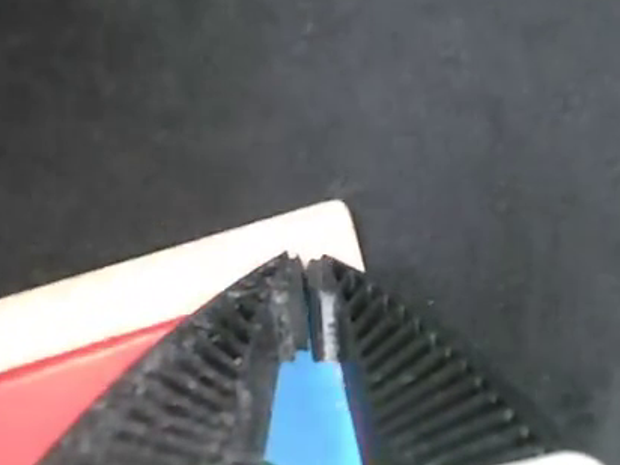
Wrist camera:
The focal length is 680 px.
[request] camera to the point at (464,214) distance pls
Use a full sentence.
[reply] The range from the camera to the point at (464,214) is 151mm.
[request] Distance of the point at (474,416) from the lens? Use a full sentence.
[reply] The distance from the camera to the point at (474,416) comes out to 93mm.
[request] From where the camera stands, is the point at (316,101) or the point at (414,422) closer? Use a full sentence.
[reply] Of the point at (316,101) and the point at (414,422), nearest the camera position is the point at (414,422).
[request] Please verify whether the lens is less than 40mm from the point at (163,450).
[reply] No
